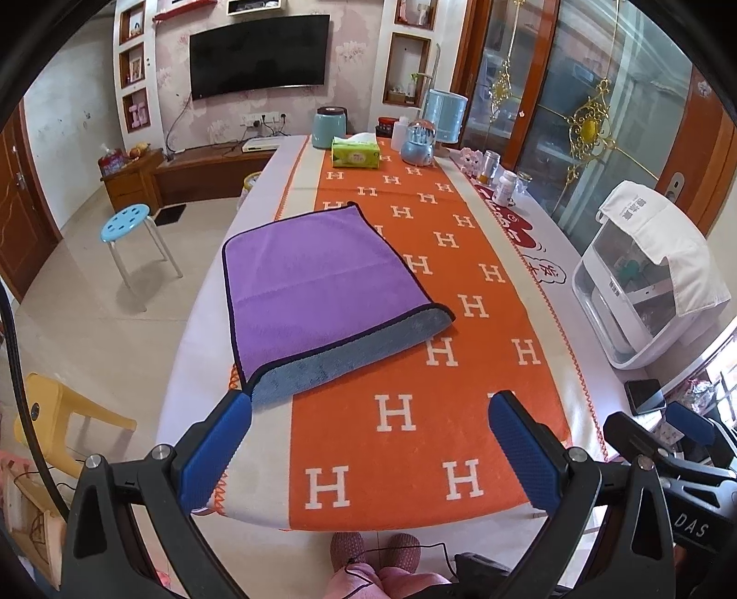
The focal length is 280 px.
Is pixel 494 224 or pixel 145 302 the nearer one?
pixel 494 224

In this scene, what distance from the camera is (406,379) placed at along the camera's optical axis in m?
0.344

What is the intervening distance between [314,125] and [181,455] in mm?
969

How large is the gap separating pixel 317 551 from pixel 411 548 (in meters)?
0.316

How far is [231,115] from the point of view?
1725 mm

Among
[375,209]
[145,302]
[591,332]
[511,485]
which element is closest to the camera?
[511,485]

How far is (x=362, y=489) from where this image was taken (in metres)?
0.254

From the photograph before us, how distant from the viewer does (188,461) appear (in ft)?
0.201

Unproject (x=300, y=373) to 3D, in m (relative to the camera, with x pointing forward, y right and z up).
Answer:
(0.316, -0.077, -0.070)

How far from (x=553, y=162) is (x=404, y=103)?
1.599 metres

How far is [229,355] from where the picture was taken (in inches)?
13.15

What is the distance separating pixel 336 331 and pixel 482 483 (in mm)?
267

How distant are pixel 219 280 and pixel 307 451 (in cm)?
29.9

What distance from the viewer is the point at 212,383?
306mm

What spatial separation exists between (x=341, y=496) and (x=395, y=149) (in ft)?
3.286

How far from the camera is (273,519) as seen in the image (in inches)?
8.69

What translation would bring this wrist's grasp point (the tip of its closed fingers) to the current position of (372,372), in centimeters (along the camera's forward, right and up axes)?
(21.5, 0.7, -3.9)

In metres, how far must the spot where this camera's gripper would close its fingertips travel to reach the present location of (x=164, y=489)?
0.098

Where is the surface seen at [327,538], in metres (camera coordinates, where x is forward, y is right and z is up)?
(0.729, -0.133, -0.766)

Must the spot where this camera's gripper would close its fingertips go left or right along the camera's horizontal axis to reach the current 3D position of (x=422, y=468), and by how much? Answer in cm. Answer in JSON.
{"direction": "right", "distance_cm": 6.2}

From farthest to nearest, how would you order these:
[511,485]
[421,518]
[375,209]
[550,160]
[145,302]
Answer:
1. [145,302]
2. [550,160]
3. [375,209]
4. [511,485]
5. [421,518]

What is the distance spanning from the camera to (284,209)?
55.9cm

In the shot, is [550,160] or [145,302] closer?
[550,160]

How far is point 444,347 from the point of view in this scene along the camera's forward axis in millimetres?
381

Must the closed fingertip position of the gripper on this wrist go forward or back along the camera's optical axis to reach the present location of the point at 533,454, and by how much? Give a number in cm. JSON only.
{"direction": "back", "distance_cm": 6.0}

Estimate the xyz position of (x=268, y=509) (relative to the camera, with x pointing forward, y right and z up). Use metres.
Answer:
(0.226, -0.100, -0.201)
